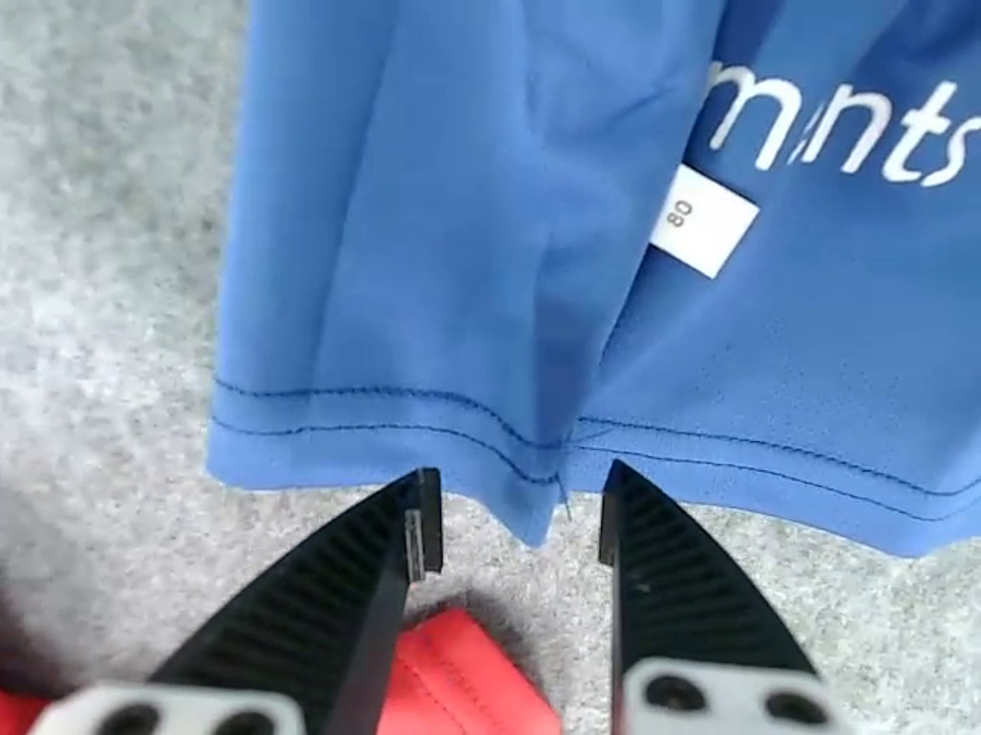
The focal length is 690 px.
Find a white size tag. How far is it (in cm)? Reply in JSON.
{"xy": [705, 222], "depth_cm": 13.7}
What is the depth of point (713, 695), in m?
0.075
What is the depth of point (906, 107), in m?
0.130
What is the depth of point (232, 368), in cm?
13.8
